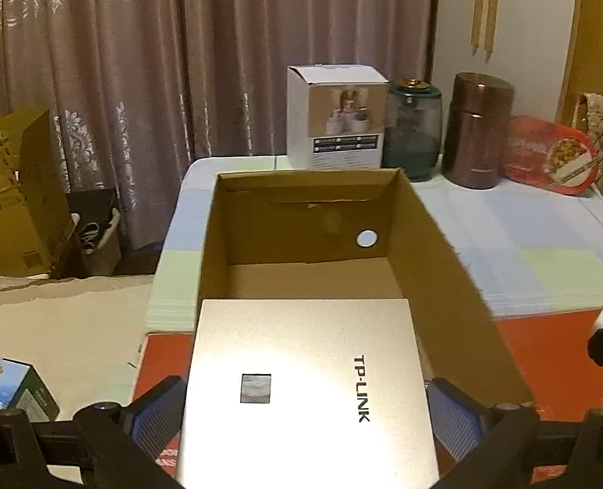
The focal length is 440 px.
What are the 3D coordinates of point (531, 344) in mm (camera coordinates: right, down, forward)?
(262, 111, 442)

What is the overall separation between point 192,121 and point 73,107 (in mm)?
487

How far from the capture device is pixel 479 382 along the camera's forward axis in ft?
1.010

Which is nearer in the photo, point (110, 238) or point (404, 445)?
point (404, 445)

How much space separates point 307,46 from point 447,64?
0.490m

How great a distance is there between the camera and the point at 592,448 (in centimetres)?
6.4

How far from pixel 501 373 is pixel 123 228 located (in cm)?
176.1

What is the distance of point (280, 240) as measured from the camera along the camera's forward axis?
534 millimetres

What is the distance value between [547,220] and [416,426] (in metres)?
0.658

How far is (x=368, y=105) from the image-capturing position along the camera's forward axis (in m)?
0.657

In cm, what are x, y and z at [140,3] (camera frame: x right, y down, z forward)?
(-56.5, -86.3, 130.5)

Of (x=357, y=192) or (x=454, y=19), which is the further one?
(x=454, y=19)

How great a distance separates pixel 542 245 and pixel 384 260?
0.268 m

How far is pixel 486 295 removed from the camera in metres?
0.509

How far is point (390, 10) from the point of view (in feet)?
4.707

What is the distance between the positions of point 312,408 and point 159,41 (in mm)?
1588

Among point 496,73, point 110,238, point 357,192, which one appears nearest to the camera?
point 357,192

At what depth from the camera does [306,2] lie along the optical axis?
4.443ft

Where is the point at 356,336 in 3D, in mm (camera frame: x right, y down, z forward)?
(21, 34, 161)

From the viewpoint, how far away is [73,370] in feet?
2.366

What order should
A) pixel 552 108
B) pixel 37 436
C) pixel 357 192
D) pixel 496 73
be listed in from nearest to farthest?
1. pixel 37 436
2. pixel 357 192
3. pixel 552 108
4. pixel 496 73

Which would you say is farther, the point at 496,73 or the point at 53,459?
the point at 496,73

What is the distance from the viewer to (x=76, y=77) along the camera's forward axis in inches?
55.59
